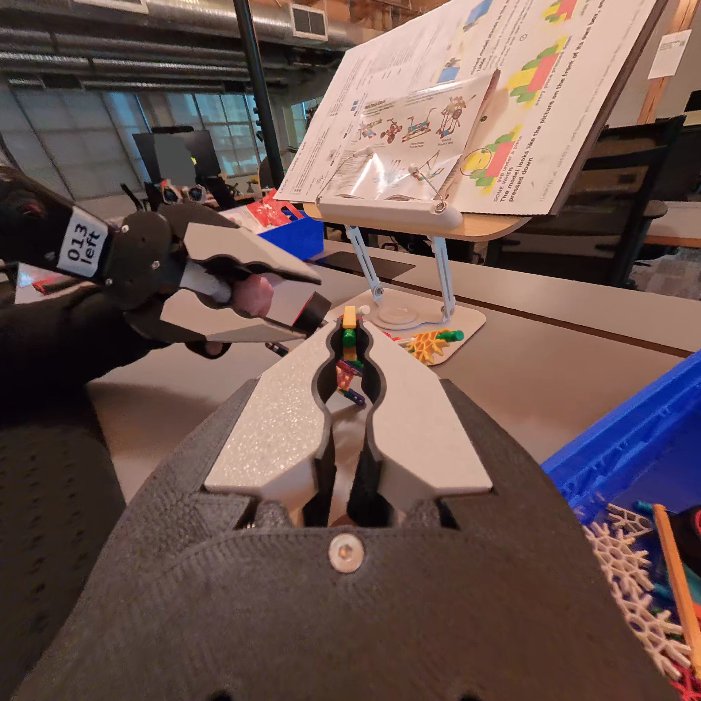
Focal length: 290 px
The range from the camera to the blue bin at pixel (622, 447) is 6.8 inches.
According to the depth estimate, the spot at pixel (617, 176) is 38.1 inches from the camera.
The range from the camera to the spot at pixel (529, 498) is 2.4 inches.
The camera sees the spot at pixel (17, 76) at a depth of 174.3 inches.
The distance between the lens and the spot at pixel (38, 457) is 11.1 inches.
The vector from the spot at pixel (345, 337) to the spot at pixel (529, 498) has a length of 3.4 inches.
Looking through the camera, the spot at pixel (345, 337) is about 5.1 inches away.
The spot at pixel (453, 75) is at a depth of 13.3 inches.
